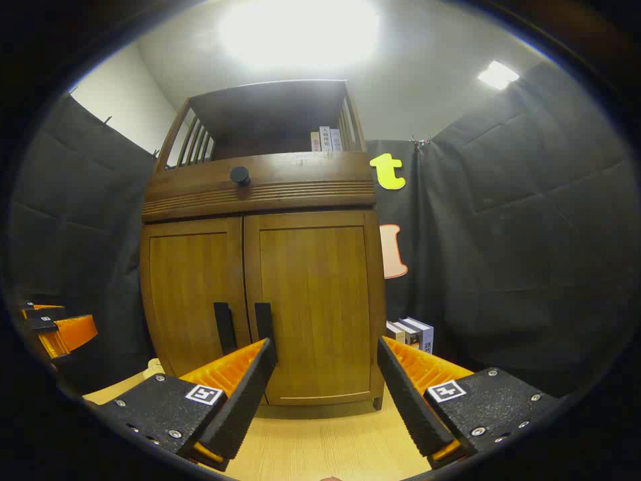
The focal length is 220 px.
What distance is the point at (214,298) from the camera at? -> About 367 millimeters.
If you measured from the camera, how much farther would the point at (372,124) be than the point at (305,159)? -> About 860 millimeters.
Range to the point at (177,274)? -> About 368 millimeters.
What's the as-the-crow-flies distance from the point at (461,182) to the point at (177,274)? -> About 1136 millimeters.
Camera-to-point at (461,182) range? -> About 828 millimeters.
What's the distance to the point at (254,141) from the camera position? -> About 765 millimeters.
